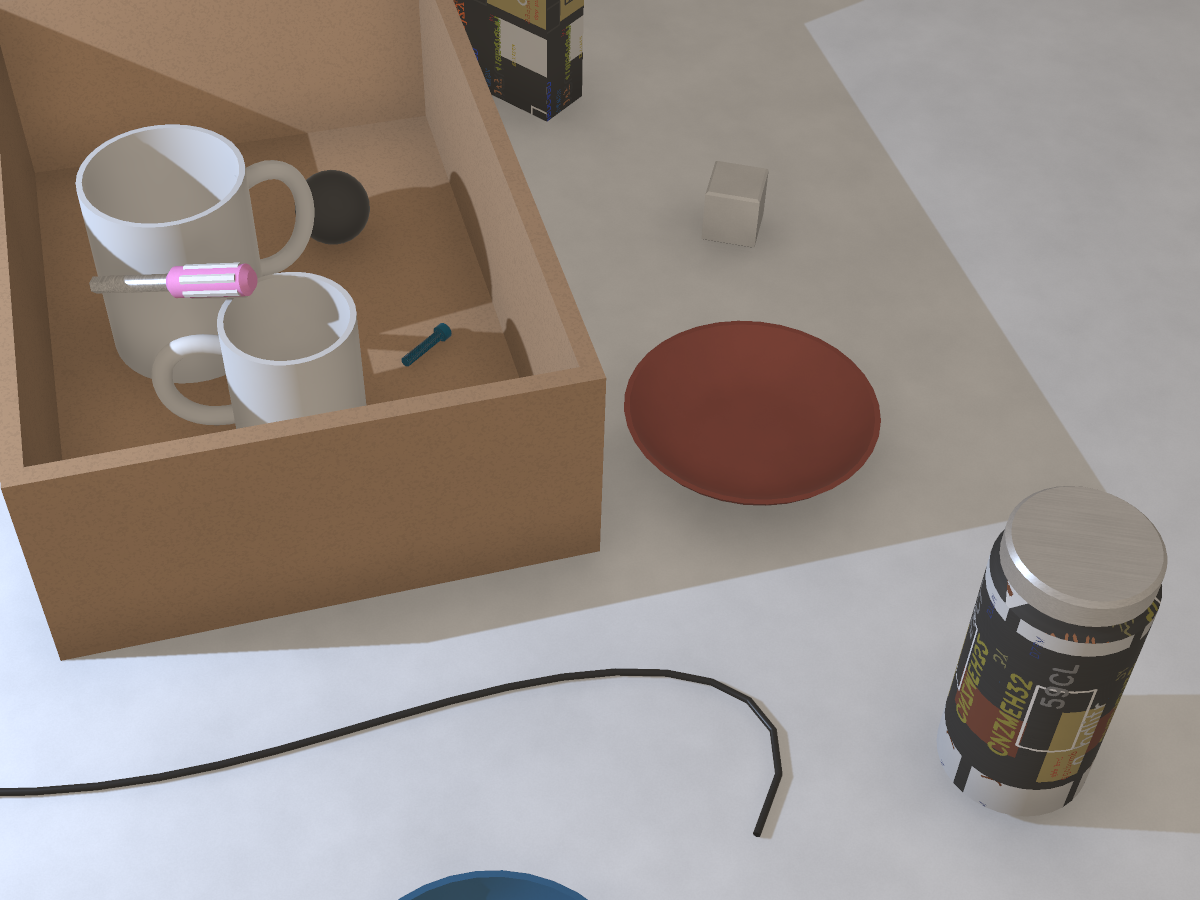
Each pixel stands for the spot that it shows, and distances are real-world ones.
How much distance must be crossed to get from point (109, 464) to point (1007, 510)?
1.449ft

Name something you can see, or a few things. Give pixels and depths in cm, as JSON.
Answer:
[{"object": "jar", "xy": [1050, 648], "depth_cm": 65.8}]

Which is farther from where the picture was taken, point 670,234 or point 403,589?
point 670,234

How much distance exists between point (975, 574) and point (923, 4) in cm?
51.2

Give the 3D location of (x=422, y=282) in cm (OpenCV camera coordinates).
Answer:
(-10.1, -9.5, 97.4)

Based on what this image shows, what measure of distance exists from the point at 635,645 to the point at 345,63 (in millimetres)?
437

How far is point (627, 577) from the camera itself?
834 millimetres

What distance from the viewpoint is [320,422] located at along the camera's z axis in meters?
0.735

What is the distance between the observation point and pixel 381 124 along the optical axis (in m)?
1.076

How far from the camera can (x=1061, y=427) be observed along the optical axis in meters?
0.912

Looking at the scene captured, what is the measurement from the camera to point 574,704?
78.3 cm

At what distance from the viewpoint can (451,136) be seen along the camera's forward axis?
3.271 ft

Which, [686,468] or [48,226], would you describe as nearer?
[686,468]

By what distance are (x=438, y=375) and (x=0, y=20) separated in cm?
32.1

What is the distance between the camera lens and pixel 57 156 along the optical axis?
103.0 cm

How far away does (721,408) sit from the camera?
910 mm

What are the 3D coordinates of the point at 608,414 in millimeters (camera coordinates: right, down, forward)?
(5, -19, 910)

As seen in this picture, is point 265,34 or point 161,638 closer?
point 161,638
